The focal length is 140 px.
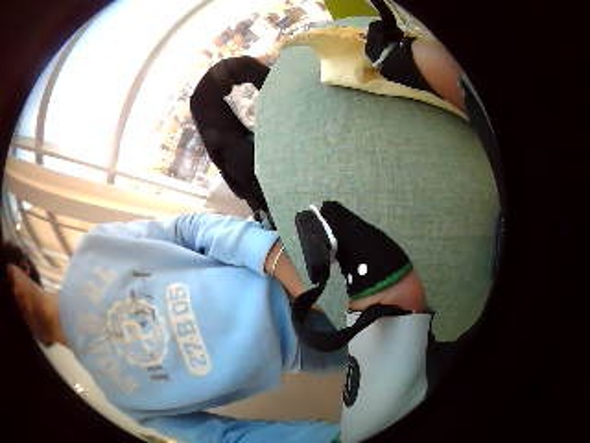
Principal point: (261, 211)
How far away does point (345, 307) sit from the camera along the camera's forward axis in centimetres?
11.2

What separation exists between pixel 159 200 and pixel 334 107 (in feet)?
4.989

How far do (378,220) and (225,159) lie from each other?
0.546 metres

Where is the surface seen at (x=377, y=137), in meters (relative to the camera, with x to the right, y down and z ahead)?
(0.125, -0.081, 0.116)

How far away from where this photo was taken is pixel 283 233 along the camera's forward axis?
0.578 ft

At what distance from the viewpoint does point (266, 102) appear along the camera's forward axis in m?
0.248

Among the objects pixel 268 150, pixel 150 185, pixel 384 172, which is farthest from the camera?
pixel 150 185

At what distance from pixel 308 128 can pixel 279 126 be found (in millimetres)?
59

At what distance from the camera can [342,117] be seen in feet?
0.479

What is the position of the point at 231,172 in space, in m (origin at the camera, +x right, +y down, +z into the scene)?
(-0.123, -0.159, 0.560)

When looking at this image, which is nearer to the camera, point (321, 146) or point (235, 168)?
point (321, 146)

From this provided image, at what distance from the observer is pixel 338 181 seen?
142 millimetres

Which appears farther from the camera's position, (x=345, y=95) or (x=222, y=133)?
(x=222, y=133)

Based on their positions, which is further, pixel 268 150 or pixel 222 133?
pixel 222 133

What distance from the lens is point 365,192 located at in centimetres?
12.1

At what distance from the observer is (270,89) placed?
0.805 ft

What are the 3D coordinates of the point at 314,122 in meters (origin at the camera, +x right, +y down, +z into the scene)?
(0.074, -0.125, 0.173)

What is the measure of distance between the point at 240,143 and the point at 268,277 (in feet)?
1.613

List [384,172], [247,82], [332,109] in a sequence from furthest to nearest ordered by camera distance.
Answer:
1. [247,82]
2. [332,109]
3. [384,172]

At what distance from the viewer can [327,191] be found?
14.9 cm

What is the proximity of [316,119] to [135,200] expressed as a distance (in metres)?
1.517

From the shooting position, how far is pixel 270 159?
0.215 meters

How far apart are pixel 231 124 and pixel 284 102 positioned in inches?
15.04
